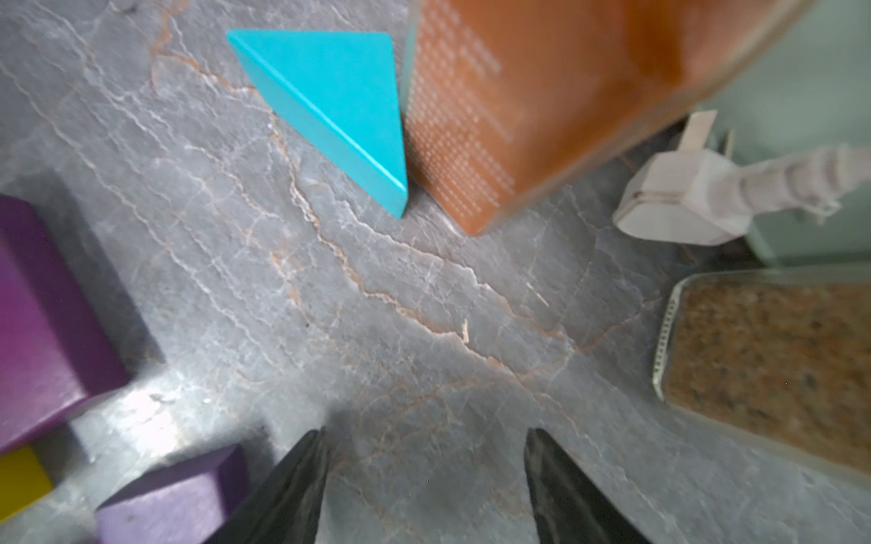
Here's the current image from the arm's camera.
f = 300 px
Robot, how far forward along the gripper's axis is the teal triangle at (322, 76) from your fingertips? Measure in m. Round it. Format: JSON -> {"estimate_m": 0.03}
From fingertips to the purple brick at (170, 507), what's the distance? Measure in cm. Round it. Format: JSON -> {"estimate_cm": 7}
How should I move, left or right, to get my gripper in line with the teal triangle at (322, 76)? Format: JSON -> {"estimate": "left"}
